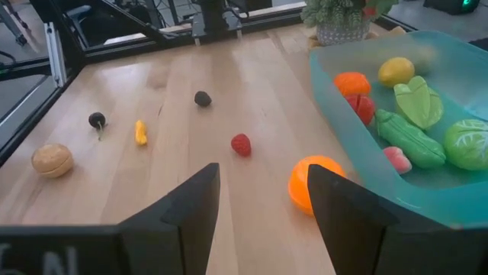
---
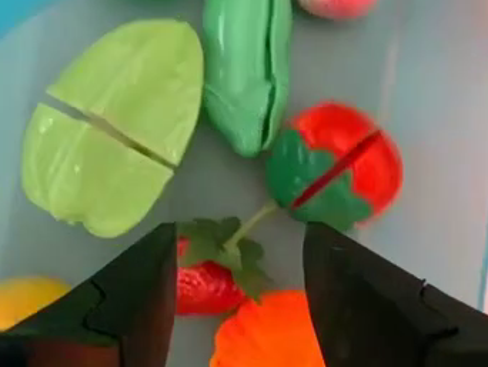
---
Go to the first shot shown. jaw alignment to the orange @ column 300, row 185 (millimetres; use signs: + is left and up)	[-42, -68]
